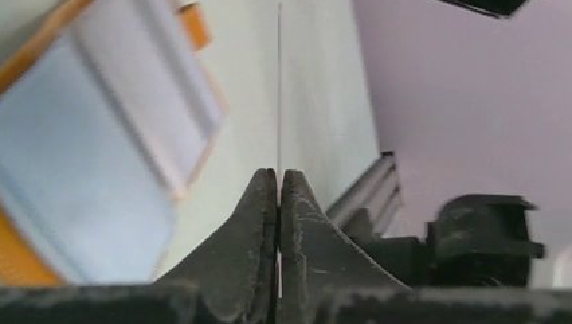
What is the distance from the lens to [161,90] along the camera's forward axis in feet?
0.836

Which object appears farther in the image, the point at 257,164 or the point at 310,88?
the point at 310,88

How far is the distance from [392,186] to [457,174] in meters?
0.089

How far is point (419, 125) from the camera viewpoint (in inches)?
29.78

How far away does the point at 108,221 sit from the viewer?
0.709ft

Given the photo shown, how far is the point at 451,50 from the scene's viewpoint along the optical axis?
0.720 metres

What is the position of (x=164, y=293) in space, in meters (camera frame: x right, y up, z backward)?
(-0.007, -0.008, -0.035)

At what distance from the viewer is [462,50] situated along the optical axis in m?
0.716

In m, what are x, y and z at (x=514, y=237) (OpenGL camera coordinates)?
(0.163, -0.053, -0.414)

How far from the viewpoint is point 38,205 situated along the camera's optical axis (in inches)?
7.36

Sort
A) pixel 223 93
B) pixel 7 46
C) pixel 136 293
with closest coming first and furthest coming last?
pixel 136 293, pixel 7 46, pixel 223 93

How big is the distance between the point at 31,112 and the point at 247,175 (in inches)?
7.05

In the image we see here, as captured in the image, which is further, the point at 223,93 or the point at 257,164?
the point at 257,164

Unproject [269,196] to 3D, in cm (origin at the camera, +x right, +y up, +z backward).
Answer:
(-0.4, -0.7, -12.5)

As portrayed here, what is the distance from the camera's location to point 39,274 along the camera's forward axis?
18.5 centimetres

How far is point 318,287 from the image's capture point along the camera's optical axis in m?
0.079

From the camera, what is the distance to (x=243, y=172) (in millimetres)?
351

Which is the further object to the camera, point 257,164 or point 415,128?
point 415,128

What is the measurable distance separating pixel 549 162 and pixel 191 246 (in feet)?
1.864

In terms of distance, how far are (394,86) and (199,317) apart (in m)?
0.739

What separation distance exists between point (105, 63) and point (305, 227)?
0.487 feet

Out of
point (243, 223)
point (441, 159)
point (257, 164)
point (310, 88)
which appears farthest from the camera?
point (441, 159)

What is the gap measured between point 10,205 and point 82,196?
3.1 centimetres
